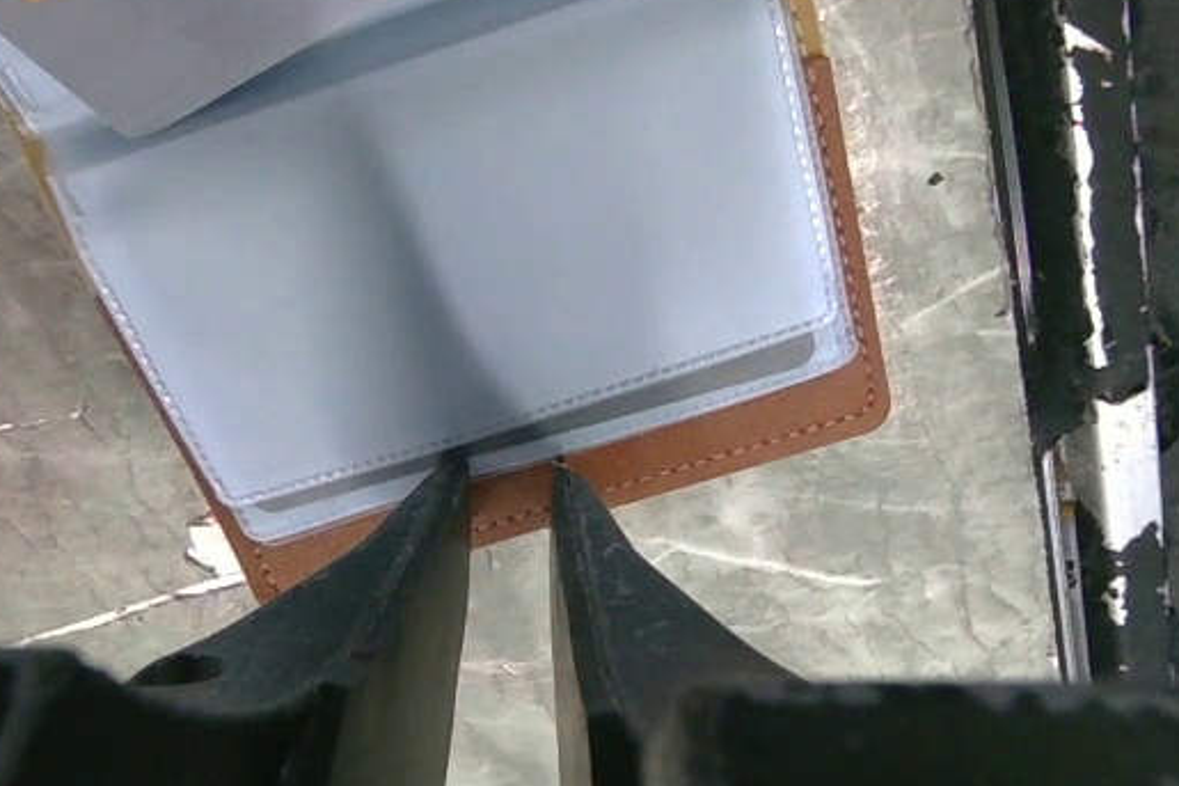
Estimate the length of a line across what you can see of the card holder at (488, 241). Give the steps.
Physical span ~ 10.0 cm
Edges: (101, 299), (834, 116)
Apparent span = sqrt((834 - 101)**2 + (299 - 116)**2) = 755 px
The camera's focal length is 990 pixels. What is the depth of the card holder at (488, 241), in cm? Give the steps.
Depth = focal length * physical span / apparent span = 990 * 10.0 / 755 = 13.1 cm
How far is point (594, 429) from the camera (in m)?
0.145
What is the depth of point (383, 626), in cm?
8.6
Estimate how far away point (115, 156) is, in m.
0.123
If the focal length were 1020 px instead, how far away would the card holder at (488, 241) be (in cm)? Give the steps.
Depth = focal length * physical span / apparent span = 1020 * 10.0 / 755 = 13.5 cm
